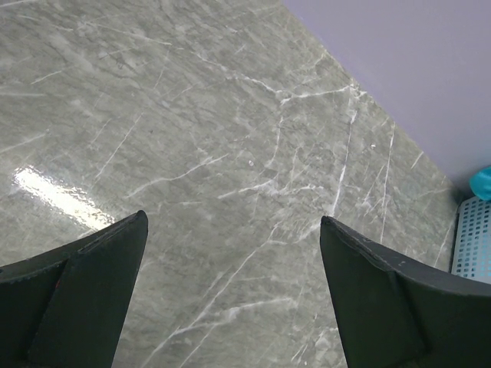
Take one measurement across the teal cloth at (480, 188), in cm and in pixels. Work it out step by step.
Real span ≈ 5.1 cm
Edge pixels: (480, 171), (480, 198)
Span in the image = 198 − 171 = 27 px
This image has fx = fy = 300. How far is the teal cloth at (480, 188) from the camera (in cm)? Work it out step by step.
Distance from the camera = focal length × real span ÷ span in the image = 300 × 5.1 ÷ 27 = 56.7 cm
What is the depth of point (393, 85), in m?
0.514
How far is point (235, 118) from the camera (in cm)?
38.8
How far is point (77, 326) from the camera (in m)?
0.089
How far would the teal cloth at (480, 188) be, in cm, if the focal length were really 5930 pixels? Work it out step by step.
Distance from the camera = focal length × real span ÷ span in the image = 5930 × 5.1 ÷ 27 = 1120.1 cm
